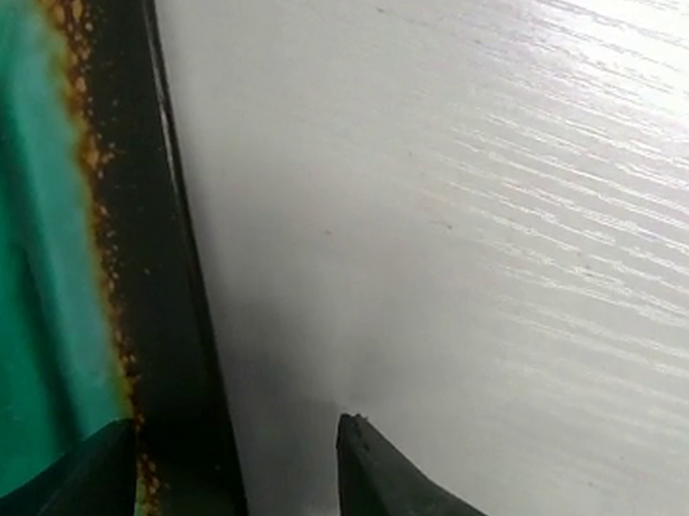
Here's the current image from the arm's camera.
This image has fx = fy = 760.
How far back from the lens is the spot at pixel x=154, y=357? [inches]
~5.8in
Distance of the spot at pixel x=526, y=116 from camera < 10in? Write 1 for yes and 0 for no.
1
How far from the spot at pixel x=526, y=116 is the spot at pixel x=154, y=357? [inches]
~3.2in
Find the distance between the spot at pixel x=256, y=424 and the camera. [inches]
~6.0in
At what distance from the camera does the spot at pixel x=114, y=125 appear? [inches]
~5.6in
